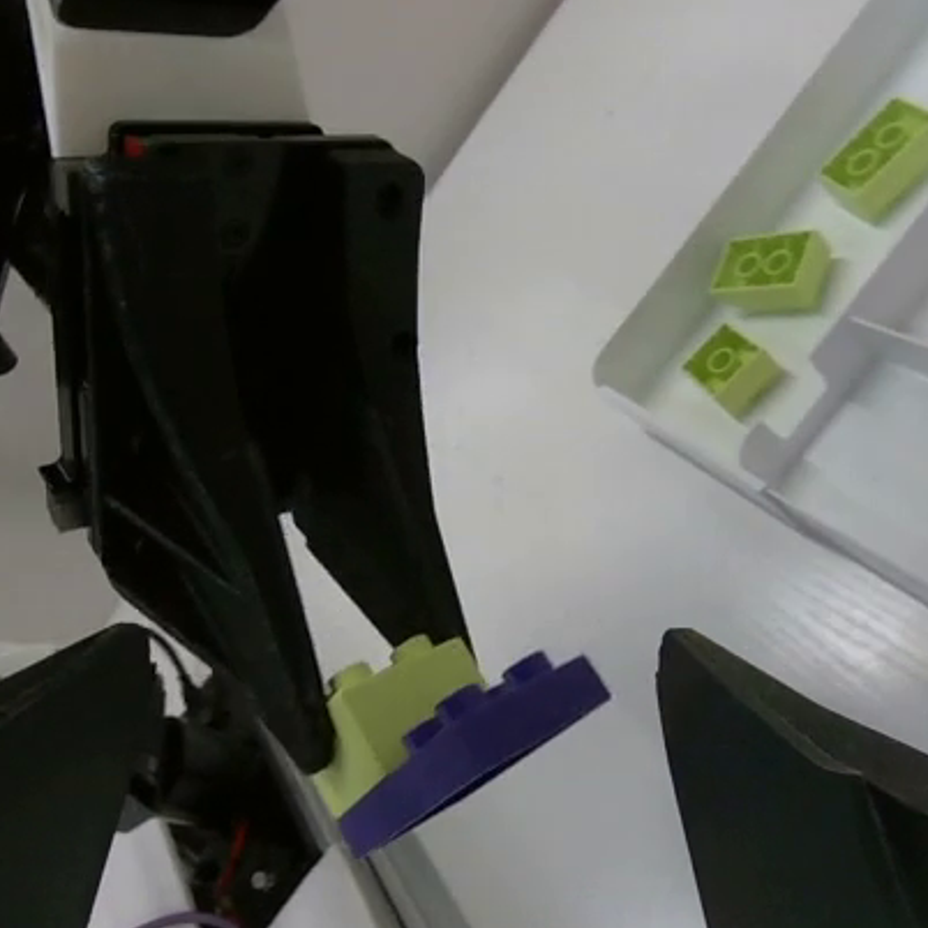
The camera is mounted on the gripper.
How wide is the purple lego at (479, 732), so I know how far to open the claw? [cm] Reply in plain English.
The breadth of the purple lego at (479, 732) is about 1.5 centimeters.
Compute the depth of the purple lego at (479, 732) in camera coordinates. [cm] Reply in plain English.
Looking through the camera, the purple lego at (479, 732) is about 15.0 centimeters away.
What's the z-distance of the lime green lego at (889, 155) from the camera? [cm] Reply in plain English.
The lime green lego at (889, 155) appears at a camera distance of 41.5 centimeters.
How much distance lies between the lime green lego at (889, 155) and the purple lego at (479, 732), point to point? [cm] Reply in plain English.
The 3D distance between the lime green lego at (889, 155) and the purple lego at (479, 732) comes to 39.2 centimeters.
